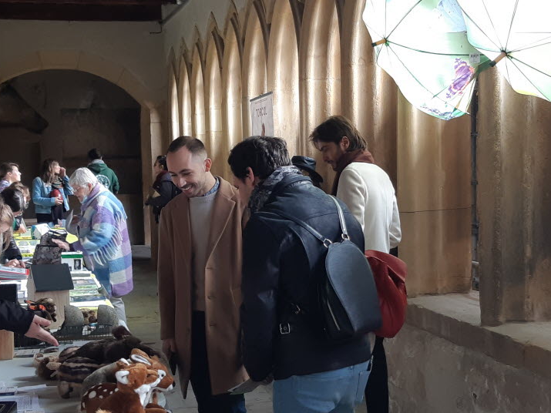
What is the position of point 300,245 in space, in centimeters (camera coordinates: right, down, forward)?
(7, 11, 250)

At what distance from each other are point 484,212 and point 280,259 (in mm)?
1901

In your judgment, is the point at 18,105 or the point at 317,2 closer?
the point at 317,2

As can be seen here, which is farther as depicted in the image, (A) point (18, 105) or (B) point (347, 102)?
(A) point (18, 105)

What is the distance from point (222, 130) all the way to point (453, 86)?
702 cm

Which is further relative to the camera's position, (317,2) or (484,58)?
(317,2)

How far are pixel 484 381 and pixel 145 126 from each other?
441 inches

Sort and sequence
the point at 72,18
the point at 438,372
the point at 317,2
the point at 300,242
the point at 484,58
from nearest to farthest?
the point at 300,242 → the point at 484,58 → the point at 438,372 → the point at 317,2 → the point at 72,18

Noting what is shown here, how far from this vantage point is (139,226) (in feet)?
61.0

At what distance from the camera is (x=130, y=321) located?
800cm

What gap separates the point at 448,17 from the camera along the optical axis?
11.5 feet

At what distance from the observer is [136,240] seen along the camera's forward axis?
18400mm

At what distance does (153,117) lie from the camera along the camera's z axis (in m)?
14.4

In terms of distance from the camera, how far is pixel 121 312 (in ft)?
13.4

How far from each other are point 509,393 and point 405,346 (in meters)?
1.23

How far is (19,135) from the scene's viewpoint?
19.3 m

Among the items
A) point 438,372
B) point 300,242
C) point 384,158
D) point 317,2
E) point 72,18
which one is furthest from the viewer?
point 72,18

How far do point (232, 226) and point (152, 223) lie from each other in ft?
32.4

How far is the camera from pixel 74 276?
17.1 ft

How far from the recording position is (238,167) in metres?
2.72

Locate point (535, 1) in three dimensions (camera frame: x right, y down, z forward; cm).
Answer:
(88, -69, 298)

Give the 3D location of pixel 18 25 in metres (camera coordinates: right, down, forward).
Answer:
(-4.06, -2.86, 13.83)

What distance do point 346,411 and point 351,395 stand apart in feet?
0.22
